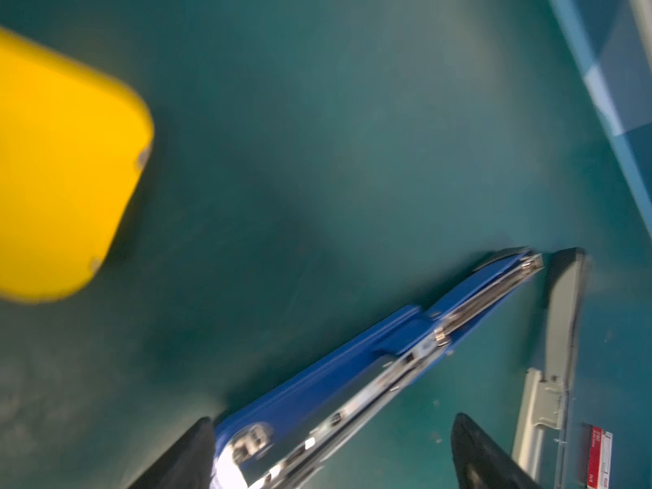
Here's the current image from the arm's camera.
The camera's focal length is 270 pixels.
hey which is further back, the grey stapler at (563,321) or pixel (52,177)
the grey stapler at (563,321)

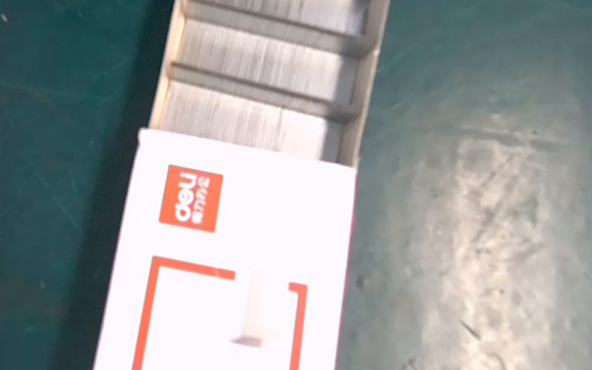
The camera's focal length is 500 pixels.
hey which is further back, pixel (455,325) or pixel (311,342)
pixel (455,325)

